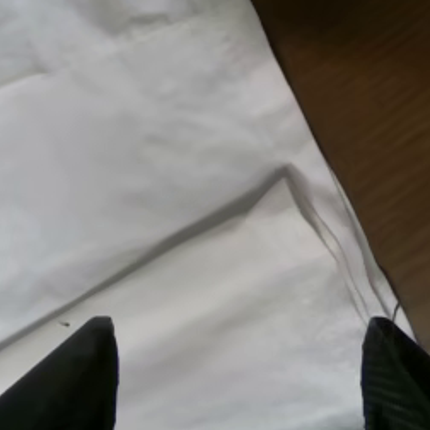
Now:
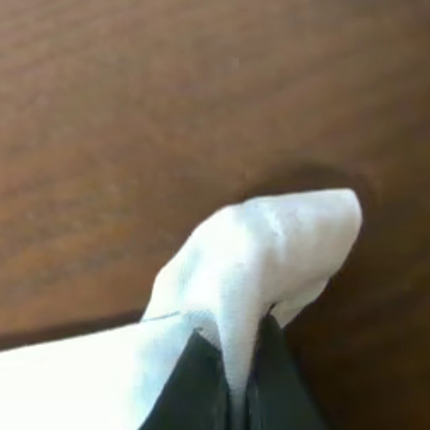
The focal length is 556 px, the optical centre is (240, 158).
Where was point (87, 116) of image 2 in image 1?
out of view
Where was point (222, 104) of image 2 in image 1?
out of view
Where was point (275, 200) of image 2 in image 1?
out of view
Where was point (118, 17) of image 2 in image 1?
out of view
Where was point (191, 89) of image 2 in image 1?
out of view
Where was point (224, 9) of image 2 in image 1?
out of view
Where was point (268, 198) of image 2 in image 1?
out of view
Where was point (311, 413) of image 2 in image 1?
on the gripper
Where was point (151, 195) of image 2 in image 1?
out of view
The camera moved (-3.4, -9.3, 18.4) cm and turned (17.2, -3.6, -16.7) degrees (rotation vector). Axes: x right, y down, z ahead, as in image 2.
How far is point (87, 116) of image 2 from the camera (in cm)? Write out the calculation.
Match in image 1: out of view, so can't triangulate
Depth ~ 12.6 cm
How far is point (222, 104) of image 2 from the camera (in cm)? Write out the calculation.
Match in image 1: out of view, so can't triangulate
Depth ~ 11.9 cm
